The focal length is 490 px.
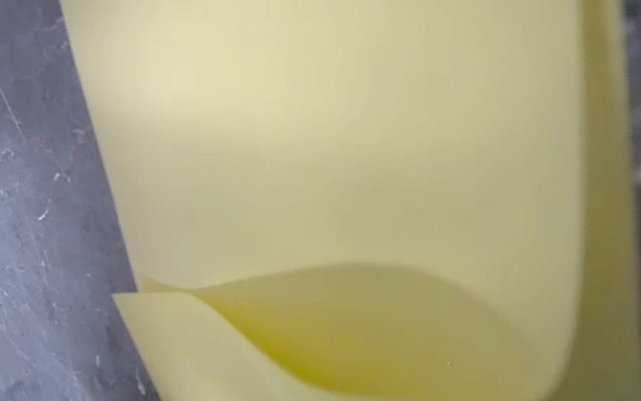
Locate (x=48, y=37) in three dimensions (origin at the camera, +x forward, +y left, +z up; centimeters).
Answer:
(11.9, 6.8, 3.7)

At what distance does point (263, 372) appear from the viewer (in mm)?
87

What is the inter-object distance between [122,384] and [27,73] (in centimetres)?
8.8

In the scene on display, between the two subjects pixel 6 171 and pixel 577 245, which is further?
pixel 6 171

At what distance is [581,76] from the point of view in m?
0.05

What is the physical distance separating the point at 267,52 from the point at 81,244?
0.10 metres

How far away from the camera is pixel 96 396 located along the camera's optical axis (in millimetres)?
159

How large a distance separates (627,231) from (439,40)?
0.03 meters

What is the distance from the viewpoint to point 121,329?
0.13 metres

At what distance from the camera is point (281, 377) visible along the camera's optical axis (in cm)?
8.4

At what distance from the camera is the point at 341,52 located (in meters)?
0.06

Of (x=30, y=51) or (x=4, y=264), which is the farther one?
(x=4, y=264)

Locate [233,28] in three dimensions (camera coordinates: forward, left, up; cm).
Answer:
(7.0, 1.3, 2.3)

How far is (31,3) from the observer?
0.12 m

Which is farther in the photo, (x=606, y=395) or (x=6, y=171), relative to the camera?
(x=6, y=171)

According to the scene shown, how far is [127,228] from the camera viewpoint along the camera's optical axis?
113 millimetres

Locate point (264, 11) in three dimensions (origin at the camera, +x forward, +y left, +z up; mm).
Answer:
(66, 8, 23)

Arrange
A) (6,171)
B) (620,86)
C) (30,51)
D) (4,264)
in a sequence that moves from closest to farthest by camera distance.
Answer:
(620,86)
(30,51)
(6,171)
(4,264)

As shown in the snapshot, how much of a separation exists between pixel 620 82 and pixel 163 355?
10.4 cm

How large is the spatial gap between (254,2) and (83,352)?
136mm

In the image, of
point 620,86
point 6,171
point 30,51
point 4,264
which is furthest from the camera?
point 4,264

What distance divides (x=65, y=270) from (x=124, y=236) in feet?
0.17

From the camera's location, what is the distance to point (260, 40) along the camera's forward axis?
0.07 metres
